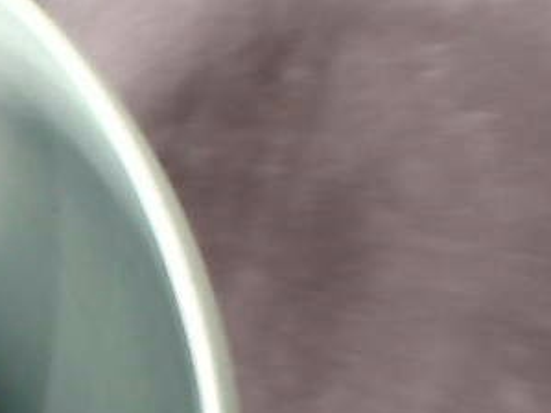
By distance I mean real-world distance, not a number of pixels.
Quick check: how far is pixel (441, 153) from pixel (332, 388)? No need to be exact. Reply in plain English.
In the real scene, pixel (441, 153) and pixel (332, 388) are separated by 3 in, point to point.
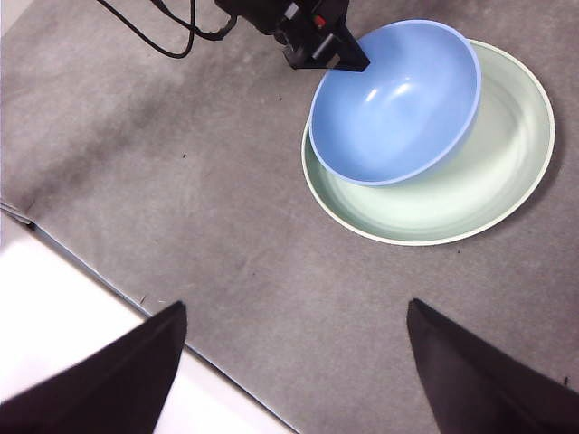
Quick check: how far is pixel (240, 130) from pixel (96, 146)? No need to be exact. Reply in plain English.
In the real scene, pixel (240, 130) and pixel (96, 146) are separated by 8 in, point to point.
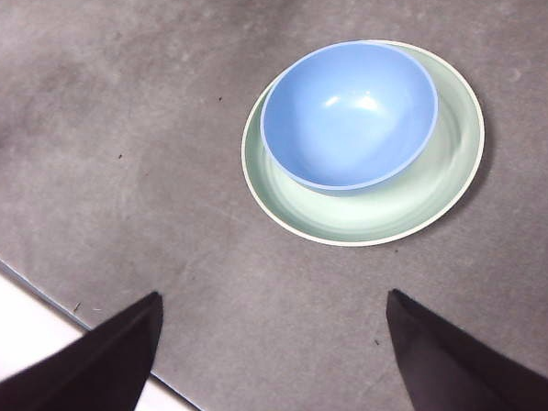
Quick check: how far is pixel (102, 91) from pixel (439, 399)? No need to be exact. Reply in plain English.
In the real scene, pixel (102, 91) and pixel (439, 399) are separated by 19 in, point to point.
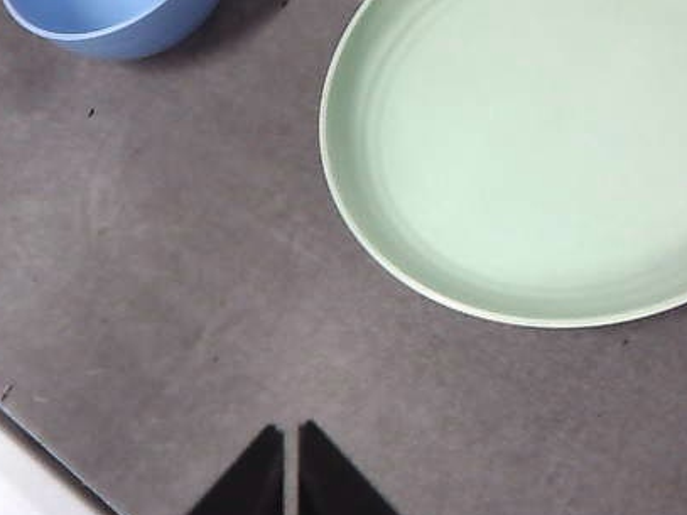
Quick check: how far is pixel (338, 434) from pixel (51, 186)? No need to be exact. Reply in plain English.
In the real scene, pixel (338, 434) and pixel (51, 186) are separated by 8 in, point to point.
